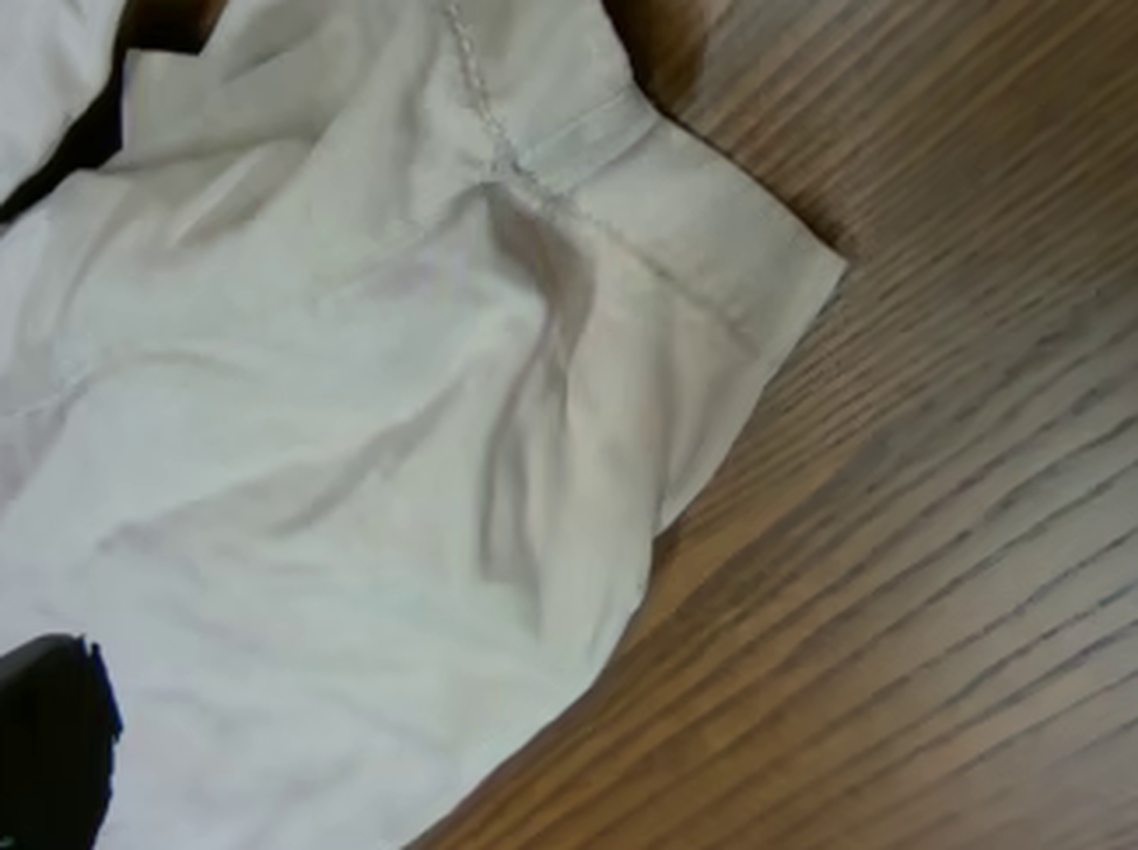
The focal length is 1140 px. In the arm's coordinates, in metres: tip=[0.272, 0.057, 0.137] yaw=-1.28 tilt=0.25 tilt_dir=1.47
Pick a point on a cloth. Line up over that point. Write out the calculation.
Cloth: pixel (285, 425)
Where the gripper would land: (808, 226)
Error right in the image ≈ -0.114 m
Error up in the image ≈ -0.052 m
Image right, in the arm's axes = (cos(yaw), sin(yaw)) = (cos(-1.28), sin(-1.28)) = (0.287, -0.958)
Image up, in the arm's axes = (-sin(yaw), cos(yaw)) = (0.958, 0.287)
Move = error right · image right + error up · image up = -0.114 · (0.287, -0.958) + (-0.052) · (0.958, 0.287) = (-0.083, 0.094) m
Goal = tip + move = (0.272, 0.057) + (-0.083, 0.094) = (0.189, 0.151) m
Length of the move = √((-0.083)² + 0.094²) = 0.125 m
Lined up before the move (within 0.02 m)? 0.125 ≥ 0.02, so no
